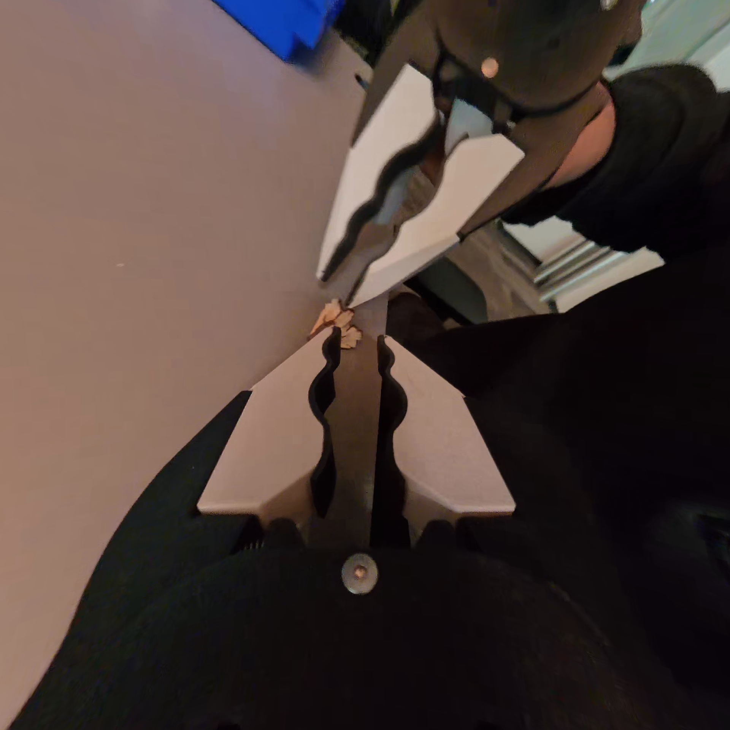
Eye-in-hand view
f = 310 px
point column 64, row 31 rearward offset from point column 188, row 425: 4.3 centimeters
lens-to-point column 244, row 68 distance: 25.6 centimeters
point column 411, row 720 camera range: 3.7 centimeters
depth reading for point column 632, row 635: 4.7 centimeters
sensor-to-point column 161, row 298 distance: 14.1 centimeters
